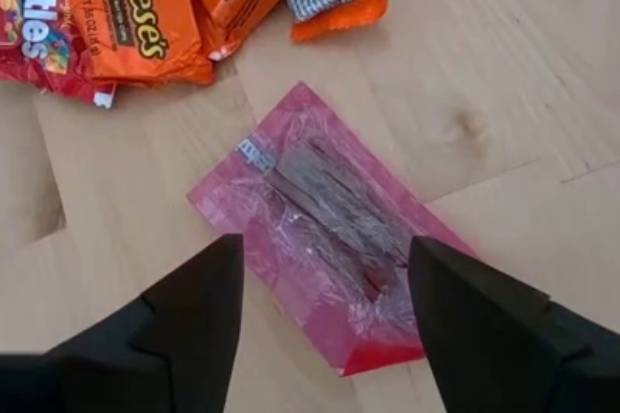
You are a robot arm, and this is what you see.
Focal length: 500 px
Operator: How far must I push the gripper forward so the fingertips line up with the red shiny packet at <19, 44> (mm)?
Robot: About 124 mm along the axis.
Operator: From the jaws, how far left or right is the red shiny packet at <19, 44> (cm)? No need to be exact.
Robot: It's 13 cm to the left.
